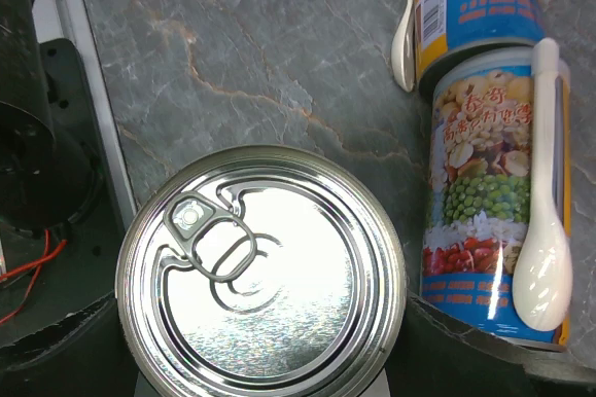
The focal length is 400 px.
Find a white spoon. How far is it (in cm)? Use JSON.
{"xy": [545, 267], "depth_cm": 16.3}
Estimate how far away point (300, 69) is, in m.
0.268
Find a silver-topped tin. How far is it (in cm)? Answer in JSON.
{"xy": [260, 278], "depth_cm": 11.7}
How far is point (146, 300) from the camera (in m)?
0.116
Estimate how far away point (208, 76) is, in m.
0.268
